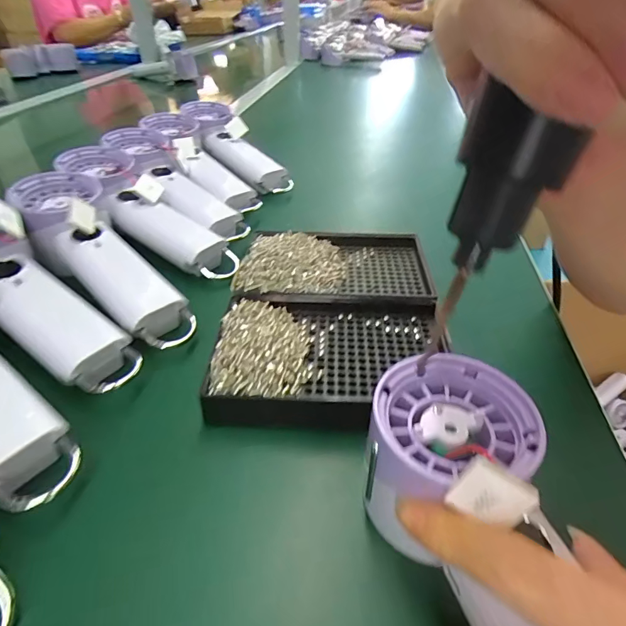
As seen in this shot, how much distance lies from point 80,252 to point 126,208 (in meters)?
0.070

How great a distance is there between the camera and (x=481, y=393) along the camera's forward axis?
180mm

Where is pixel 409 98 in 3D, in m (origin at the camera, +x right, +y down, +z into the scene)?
(0.329, -0.731, 1.446)

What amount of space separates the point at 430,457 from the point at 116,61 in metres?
1.529

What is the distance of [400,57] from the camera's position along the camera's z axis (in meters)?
1.335

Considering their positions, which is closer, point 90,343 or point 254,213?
point 90,343

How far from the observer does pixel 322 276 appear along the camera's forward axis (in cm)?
30.5

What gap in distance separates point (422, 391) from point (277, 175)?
344 millimetres

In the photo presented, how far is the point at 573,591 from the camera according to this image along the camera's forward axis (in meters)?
0.103

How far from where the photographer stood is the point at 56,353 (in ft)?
0.767

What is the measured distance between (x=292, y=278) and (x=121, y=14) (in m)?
1.827

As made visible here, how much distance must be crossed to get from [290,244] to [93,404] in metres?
0.172

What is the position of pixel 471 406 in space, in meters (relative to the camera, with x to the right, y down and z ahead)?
(0.066, 0.039, 0.177)

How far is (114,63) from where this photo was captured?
1286 millimetres

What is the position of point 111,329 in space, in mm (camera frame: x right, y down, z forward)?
(-120, 10, 252)

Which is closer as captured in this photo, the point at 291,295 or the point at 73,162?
the point at 291,295

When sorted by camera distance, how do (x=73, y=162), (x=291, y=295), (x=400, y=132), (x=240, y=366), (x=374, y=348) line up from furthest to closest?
(x=400, y=132), (x=73, y=162), (x=291, y=295), (x=374, y=348), (x=240, y=366)

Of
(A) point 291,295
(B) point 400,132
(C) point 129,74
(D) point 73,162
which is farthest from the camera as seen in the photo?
(B) point 400,132

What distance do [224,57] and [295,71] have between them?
1109 mm

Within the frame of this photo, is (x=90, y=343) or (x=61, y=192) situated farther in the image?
(x=61, y=192)

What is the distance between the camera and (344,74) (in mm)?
1204

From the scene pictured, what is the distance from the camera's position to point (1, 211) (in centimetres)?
26.6

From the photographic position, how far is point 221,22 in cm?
205.9
